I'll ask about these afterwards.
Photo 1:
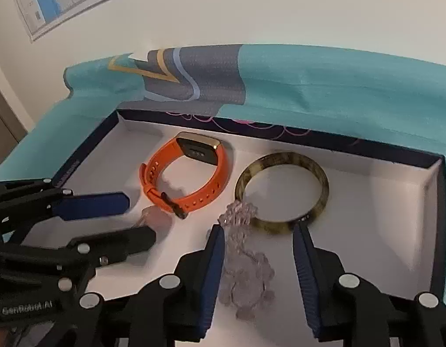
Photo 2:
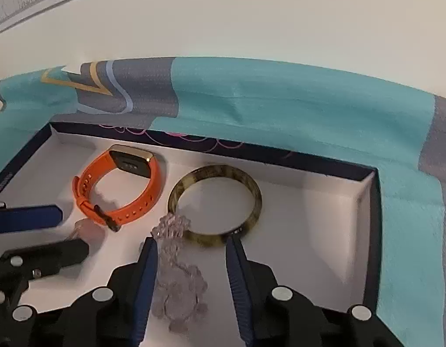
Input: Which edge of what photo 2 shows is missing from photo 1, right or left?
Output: right
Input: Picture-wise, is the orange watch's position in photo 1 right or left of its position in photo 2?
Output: right
